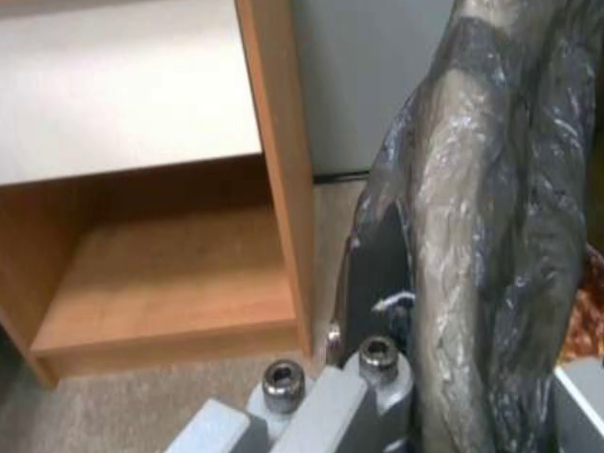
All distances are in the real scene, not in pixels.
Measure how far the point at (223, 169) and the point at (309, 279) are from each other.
25.9 cm.

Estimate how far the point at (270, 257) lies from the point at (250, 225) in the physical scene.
7.1 cm.

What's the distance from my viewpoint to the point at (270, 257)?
70.8 cm.

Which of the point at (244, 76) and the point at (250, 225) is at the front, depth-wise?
The point at (244, 76).

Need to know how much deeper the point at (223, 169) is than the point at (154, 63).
40.9 cm.

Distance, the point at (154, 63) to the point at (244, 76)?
8.0 cm.

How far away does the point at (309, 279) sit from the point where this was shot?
68.9 cm.

